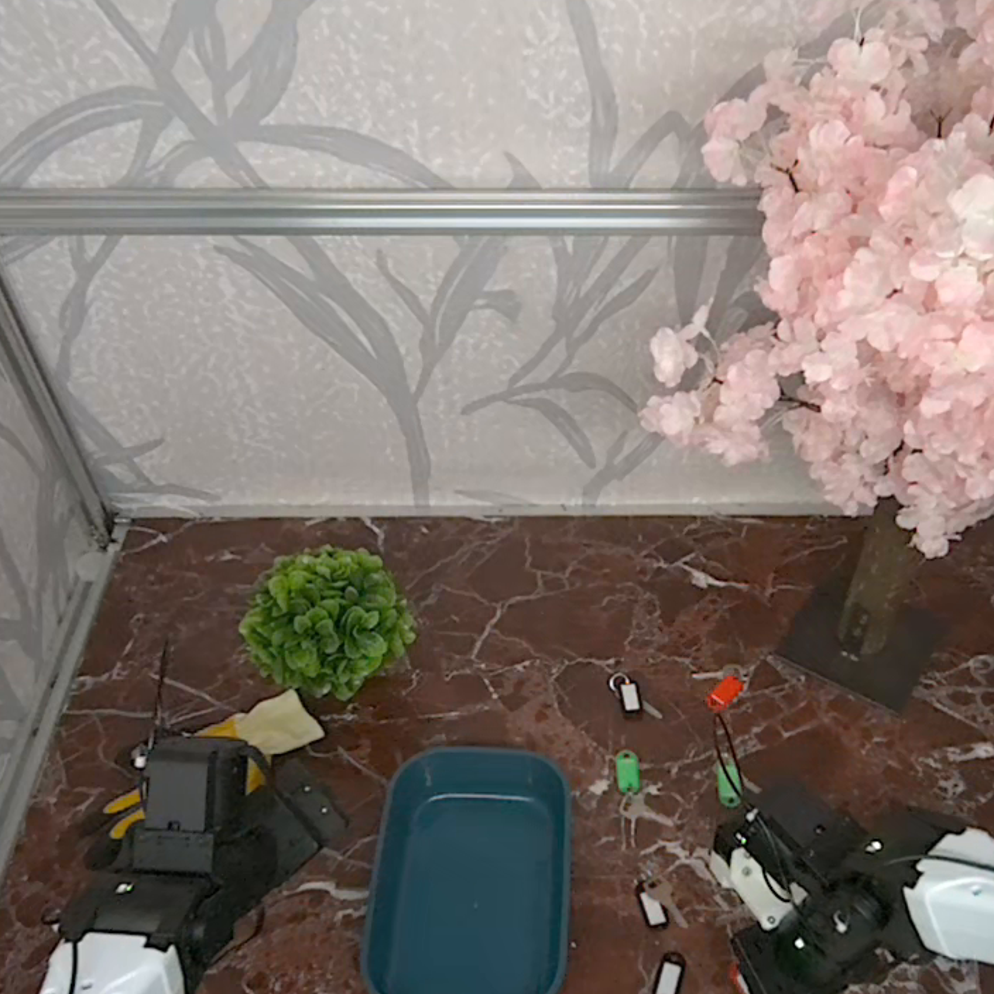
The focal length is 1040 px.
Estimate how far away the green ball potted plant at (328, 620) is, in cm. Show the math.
Edge pixels: (271, 563), (384, 677)
Actual size ≈ 15.1 cm
Size in the image = sqrt((384 - 271)^2 + (677 - 563)^2) = 161 px
Depth = focal length * actual size / size in the image = 1040 * 15.1 / 161 = 97.5 cm
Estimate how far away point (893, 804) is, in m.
0.993
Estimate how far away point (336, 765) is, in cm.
102.2
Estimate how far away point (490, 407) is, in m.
1.163
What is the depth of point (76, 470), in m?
1.187
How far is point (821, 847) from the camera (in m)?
0.699
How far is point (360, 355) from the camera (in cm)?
110.7
